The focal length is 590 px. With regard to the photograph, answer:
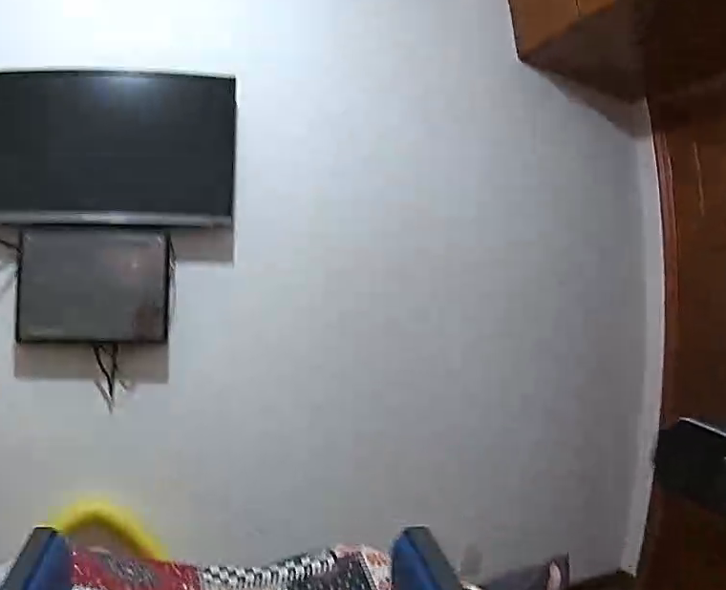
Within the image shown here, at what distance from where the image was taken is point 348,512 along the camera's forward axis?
1.678 metres

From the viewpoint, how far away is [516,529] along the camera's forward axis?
1935mm

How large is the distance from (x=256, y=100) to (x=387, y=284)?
26.33 inches

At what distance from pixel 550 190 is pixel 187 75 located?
4.279 feet

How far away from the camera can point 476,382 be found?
1.879 m

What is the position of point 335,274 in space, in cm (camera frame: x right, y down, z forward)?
(-7.8, -6.0, 170.7)

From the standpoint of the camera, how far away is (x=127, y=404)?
144.5cm

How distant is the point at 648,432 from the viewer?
7.148 feet

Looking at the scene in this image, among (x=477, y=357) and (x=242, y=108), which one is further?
(x=477, y=357)

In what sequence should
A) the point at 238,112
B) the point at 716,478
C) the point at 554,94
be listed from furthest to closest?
the point at 554,94, the point at 238,112, the point at 716,478

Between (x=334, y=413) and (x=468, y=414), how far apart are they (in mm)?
468

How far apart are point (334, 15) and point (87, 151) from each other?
0.923m

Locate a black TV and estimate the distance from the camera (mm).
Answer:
(101, 146), 1403 mm

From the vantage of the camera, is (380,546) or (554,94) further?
(554,94)

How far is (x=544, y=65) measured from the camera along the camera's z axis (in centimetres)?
211.4

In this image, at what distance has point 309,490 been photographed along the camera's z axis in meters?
1.632

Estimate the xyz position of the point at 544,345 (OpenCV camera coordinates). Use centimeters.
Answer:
(64.3, 15.6, 200.6)

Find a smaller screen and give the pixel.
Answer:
(94,285)

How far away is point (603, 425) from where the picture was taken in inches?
83.47
